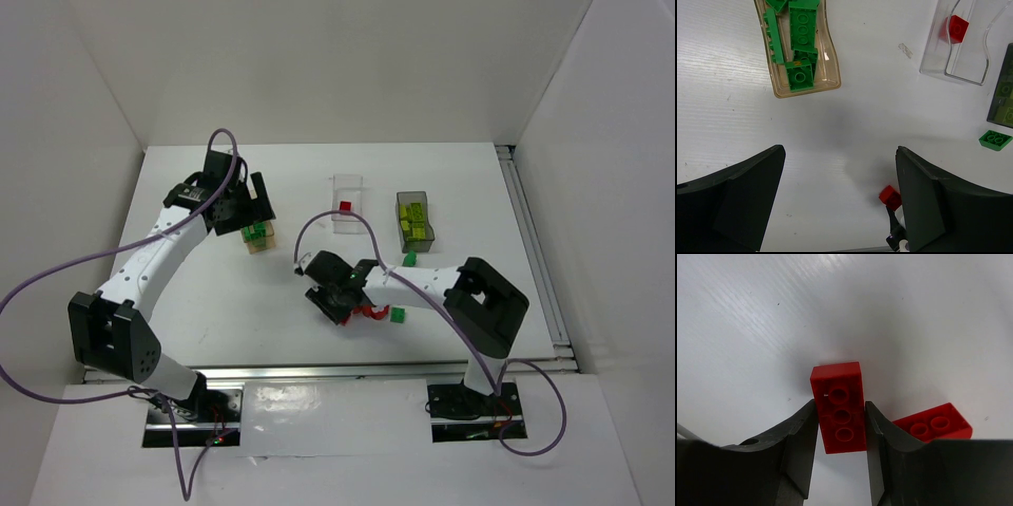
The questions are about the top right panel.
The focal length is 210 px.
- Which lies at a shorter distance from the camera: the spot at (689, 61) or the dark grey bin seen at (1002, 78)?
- the spot at (689, 61)
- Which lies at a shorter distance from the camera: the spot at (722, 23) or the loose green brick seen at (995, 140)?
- the spot at (722, 23)
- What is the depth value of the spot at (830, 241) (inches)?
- 15.3 inches
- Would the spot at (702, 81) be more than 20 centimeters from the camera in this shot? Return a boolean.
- true
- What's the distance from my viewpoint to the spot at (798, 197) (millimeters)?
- 347 millimeters
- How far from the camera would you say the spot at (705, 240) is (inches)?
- 2.9 inches
